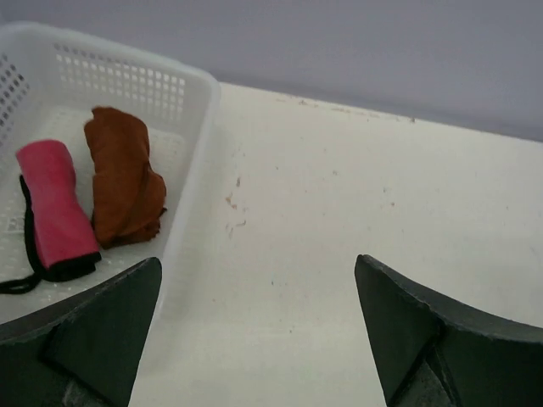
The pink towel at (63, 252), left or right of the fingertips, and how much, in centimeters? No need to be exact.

Approximately 21 cm to the left.

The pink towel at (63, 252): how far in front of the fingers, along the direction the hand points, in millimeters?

Looks like 107 mm.

